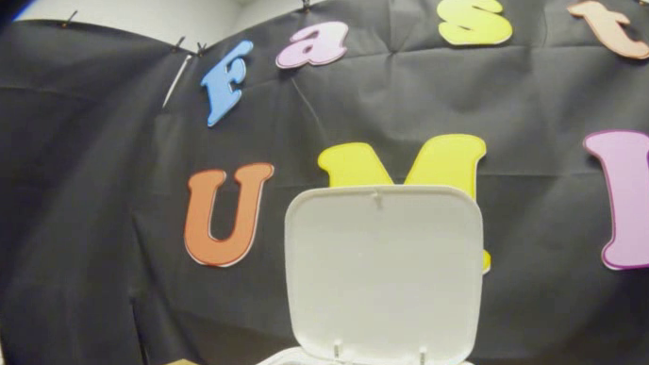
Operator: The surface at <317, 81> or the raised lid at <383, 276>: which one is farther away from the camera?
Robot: the surface at <317, 81>
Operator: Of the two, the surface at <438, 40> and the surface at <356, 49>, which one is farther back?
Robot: the surface at <356, 49>
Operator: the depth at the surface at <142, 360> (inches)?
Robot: about 28.5 inches
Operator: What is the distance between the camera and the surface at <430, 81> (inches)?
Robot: about 24.7 inches
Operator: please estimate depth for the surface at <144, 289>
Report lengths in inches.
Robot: about 32.2 inches
